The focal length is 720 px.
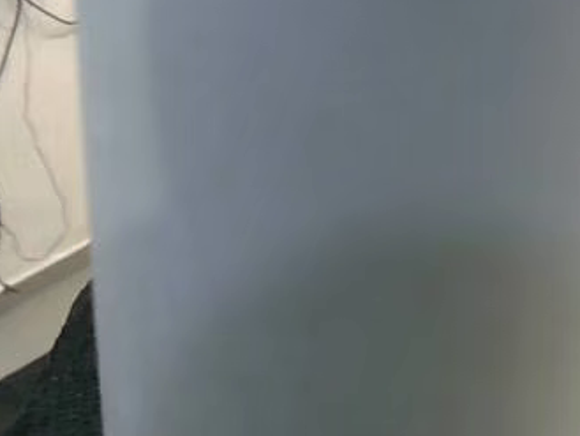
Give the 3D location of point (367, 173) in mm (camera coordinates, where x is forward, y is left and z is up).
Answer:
(53, -6, 3)

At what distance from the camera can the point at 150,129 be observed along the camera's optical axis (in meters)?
0.06

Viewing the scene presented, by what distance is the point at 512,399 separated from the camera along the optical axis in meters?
0.06

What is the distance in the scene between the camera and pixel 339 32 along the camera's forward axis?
51 mm

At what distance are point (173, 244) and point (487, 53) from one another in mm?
27

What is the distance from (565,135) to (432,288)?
0.047ft

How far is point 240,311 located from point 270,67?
0.02 meters

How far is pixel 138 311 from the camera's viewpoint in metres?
0.06

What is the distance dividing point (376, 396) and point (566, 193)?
21 millimetres

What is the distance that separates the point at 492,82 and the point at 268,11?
0.054ft

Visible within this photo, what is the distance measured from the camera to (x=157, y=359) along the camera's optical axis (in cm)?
6.0

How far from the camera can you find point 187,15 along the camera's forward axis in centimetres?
5.2

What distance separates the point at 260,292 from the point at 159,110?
1.6cm

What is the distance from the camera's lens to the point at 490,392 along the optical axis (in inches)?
2.32

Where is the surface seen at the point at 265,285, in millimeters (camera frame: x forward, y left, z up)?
(56, 2, -5)

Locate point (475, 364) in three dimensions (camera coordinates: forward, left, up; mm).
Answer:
(58, -14, -12)

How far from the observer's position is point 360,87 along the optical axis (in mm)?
52

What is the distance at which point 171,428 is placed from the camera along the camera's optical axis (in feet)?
0.20
